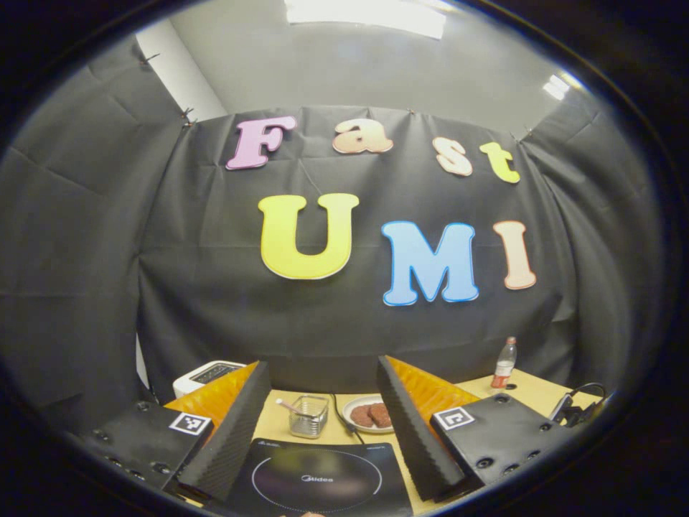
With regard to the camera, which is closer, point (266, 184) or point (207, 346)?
point (207, 346)

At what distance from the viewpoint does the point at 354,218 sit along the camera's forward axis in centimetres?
81.4

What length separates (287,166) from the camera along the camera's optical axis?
0.84 meters

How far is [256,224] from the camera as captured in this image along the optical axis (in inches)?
30.31

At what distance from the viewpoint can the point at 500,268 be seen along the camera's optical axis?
0.80 metres

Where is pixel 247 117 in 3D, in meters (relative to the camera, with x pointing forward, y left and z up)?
(0.924, 0.484, 0.863)

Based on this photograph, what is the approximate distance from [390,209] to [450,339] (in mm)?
587

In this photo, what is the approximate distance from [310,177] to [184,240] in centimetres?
56.4

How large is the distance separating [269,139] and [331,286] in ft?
2.57

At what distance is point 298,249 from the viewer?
2.538ft

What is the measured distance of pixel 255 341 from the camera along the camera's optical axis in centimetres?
68.1

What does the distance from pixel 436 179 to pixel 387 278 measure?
0.53 m

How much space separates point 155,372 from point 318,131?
4.580ft

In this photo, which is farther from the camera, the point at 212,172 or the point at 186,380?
the point at 212,172

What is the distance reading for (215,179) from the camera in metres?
0.80

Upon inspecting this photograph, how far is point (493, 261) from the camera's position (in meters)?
0.80

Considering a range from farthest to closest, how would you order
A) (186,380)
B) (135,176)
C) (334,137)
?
(334,137), (135,176), (186,380)

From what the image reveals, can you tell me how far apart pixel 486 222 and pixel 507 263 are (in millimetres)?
214

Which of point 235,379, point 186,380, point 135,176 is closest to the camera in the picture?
point 235,379

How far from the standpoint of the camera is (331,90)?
1.89m

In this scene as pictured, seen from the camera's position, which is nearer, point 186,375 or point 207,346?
point 186,375

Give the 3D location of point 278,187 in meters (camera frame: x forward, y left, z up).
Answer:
(0.815, 0.248, 0.310)

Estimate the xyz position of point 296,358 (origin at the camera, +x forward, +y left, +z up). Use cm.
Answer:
(68.8, 15.1, -38.1)
